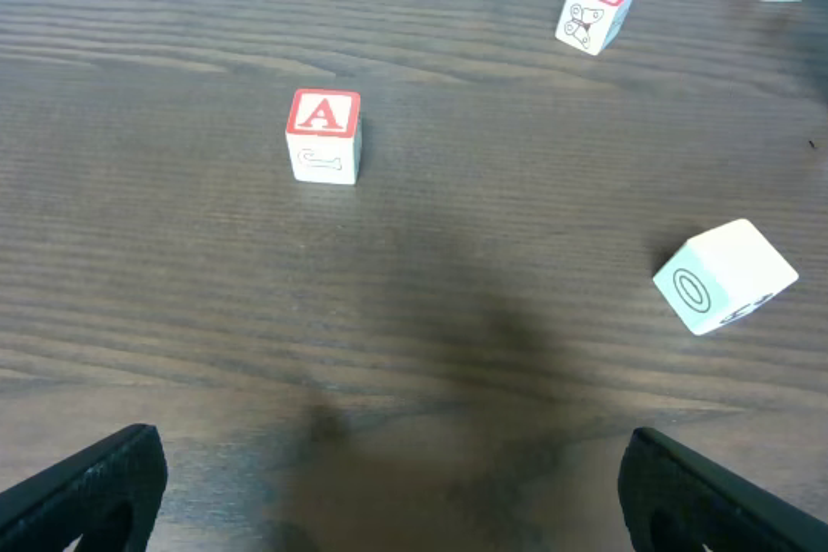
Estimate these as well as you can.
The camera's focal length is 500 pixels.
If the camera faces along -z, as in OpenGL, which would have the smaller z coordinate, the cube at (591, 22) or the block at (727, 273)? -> the cube
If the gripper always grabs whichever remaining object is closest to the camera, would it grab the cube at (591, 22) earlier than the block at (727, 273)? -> no
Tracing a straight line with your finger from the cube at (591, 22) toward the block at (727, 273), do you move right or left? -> right
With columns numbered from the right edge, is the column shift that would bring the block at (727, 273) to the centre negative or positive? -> positive
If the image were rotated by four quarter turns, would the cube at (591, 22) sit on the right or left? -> right
